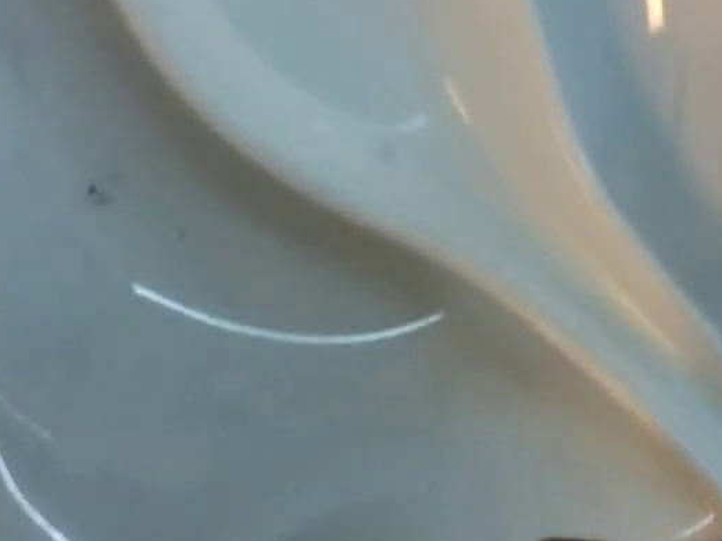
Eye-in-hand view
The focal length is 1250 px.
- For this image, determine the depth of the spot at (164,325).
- 14.7 cm.
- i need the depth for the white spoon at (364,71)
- 14.8 cm.
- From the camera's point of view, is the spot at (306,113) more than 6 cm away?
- Yes.
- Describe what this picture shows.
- A blurry close-up shows a glossy, pale, spoon-like object that narrows toward the lower right, over a smooth surface with curved bright reflections and a few dark specks.
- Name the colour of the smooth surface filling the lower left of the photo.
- It is grey.
